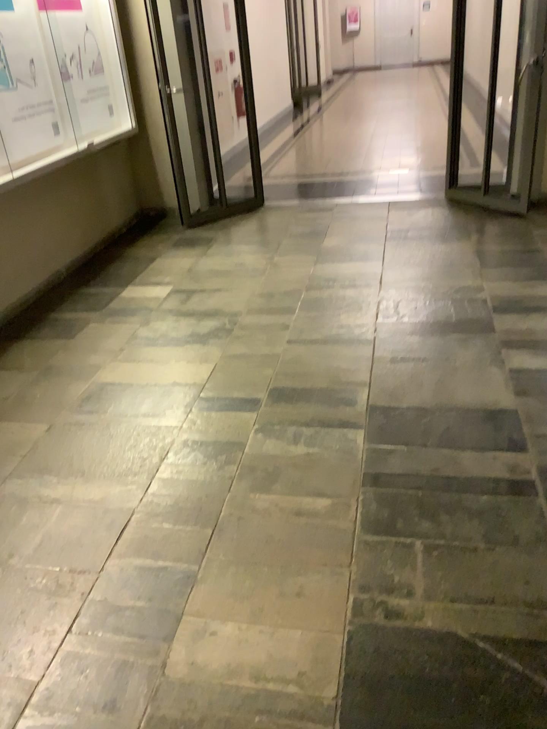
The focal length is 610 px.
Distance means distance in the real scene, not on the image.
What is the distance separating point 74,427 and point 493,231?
323 centimetres

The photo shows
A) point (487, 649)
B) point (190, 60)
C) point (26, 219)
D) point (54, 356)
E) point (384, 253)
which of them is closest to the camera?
point (487, 649)

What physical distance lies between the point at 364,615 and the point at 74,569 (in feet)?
2.94

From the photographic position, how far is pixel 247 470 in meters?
2.23

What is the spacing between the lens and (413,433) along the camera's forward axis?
91.6 inches

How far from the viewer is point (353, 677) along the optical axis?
1.48 meters

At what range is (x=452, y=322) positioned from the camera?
3.14 metres

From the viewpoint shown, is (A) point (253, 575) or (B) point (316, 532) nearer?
(A) point (253, 575)

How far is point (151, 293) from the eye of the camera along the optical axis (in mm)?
3900

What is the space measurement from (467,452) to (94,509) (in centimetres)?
134

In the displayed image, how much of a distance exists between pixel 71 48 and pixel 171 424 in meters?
3.11

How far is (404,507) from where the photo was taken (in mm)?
1980

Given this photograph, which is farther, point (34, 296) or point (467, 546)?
point (34, 296)

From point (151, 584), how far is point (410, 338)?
5.82ft

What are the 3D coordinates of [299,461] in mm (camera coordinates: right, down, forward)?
(100, 389, 2248)

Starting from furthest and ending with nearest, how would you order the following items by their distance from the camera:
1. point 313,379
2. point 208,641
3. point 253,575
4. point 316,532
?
point 313,379 > point 316,532 > point 253,575 > point 208,641

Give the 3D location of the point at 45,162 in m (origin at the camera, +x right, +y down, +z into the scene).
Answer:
(-1.47, -1.26, 3.93)

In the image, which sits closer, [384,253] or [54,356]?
[54,356]

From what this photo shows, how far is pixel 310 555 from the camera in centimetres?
184

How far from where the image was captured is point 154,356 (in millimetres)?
3125

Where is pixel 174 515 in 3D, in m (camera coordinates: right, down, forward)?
(-0.33, 0.54, 2.05)

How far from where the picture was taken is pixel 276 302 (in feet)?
11.8

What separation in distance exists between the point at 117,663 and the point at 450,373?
1791 mm
